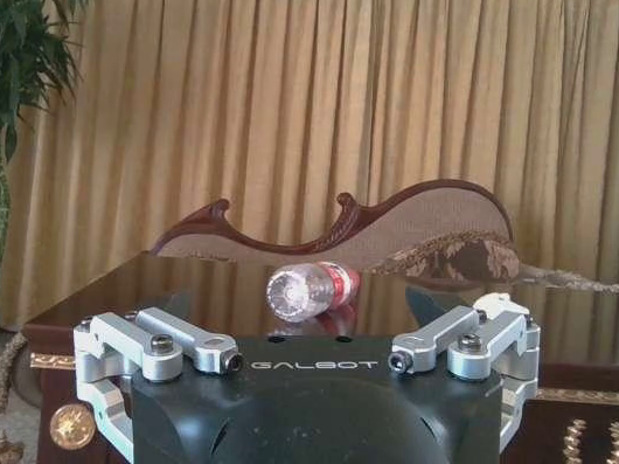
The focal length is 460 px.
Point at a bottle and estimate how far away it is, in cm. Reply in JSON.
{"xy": [304, 289], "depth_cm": 51.0}
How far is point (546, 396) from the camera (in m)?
0.478
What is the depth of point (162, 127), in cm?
259.7
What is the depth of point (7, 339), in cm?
248.4
